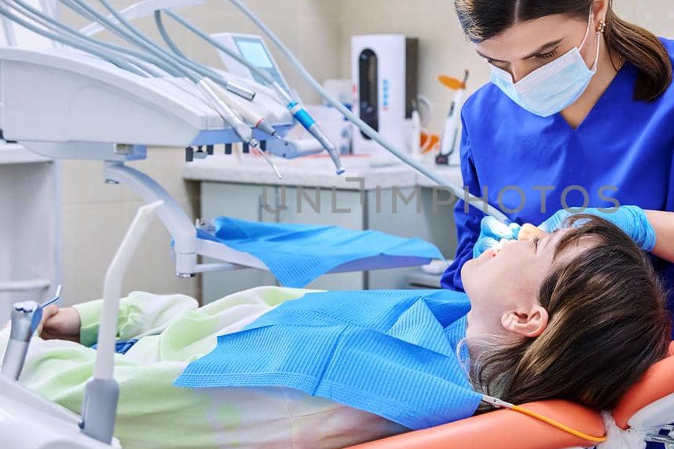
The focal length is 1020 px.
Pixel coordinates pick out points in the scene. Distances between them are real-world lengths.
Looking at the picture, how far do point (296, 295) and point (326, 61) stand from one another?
2007 mm

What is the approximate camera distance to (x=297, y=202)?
279 cm

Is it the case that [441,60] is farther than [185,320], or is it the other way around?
[441,60]

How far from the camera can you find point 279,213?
281 cm

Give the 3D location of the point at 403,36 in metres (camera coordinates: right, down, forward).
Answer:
(0.21, -0.59, 3.17)

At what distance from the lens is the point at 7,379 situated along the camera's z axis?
79cm

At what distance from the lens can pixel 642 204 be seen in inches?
56.3

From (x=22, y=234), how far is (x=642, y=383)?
74.7 inches

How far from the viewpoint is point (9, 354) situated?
2.87 ft

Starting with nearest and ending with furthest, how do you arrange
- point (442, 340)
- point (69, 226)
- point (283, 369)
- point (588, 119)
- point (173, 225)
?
1. point (283, 369)
2. point (442, 340)
3. point (588, 119)
4. point (173, 225)
5. point (69, 226)

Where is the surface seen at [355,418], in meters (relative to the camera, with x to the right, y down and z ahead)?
(0.02, 0.19, 1.02)

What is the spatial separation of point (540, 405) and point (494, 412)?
6 centimetres

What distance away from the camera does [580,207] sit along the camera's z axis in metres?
1.44

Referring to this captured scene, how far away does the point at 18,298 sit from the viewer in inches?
99.6

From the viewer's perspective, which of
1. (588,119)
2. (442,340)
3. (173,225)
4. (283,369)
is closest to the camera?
(283,369)

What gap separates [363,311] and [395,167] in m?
1.39

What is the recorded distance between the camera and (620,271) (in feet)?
3.93

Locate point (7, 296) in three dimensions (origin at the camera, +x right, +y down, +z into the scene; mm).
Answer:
(-783, 171, 2537)

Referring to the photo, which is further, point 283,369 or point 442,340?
point 442,340

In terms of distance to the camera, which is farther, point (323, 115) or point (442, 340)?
point (323, 115)

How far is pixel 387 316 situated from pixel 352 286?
128 cm

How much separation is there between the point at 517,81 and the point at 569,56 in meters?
0.09

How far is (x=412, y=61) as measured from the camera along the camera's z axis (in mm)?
3201
